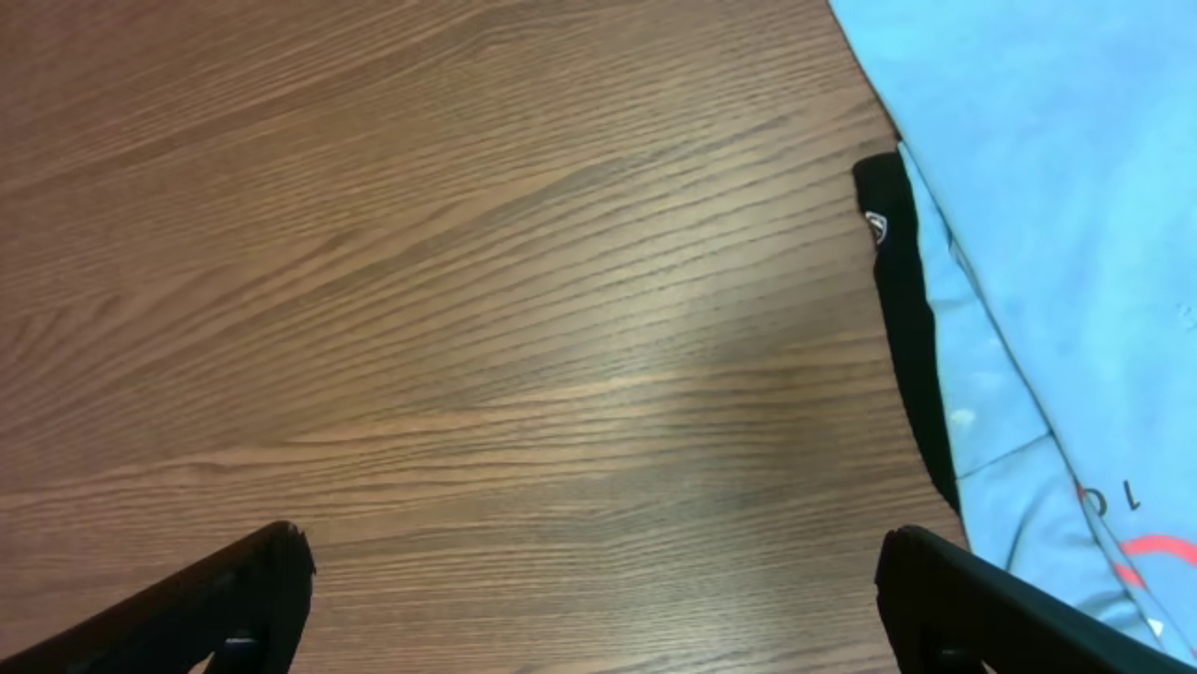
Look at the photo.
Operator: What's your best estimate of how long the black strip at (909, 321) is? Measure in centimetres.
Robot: 17.5cm
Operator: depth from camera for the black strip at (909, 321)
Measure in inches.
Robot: 11.9in
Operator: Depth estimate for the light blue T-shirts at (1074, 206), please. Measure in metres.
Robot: 0.270m
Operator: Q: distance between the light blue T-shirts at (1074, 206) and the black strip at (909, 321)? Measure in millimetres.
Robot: 83mm
